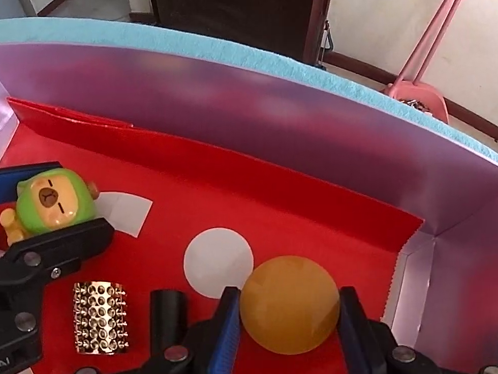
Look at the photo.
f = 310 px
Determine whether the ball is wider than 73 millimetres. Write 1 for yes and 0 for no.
0
